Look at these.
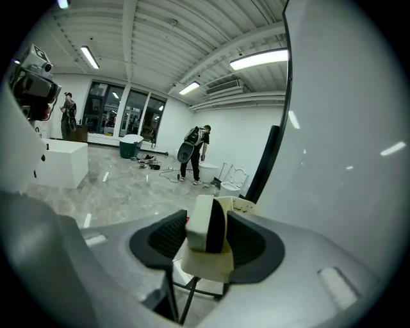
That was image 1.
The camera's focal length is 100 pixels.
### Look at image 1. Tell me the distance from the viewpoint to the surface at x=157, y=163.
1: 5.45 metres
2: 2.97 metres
2

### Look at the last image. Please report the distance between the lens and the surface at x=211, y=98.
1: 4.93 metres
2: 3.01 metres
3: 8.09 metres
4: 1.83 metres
2

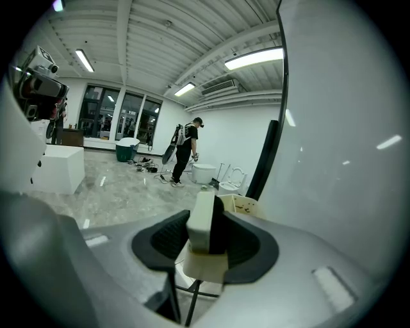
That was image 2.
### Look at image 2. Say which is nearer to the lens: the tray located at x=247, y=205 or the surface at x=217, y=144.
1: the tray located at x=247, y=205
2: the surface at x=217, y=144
1

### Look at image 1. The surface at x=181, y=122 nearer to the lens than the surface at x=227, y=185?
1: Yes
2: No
2

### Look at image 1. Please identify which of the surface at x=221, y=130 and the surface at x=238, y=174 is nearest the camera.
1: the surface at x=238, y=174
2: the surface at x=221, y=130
1

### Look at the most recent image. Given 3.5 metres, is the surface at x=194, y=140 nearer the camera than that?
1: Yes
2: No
1

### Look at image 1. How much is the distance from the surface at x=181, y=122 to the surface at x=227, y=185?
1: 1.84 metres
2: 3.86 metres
2

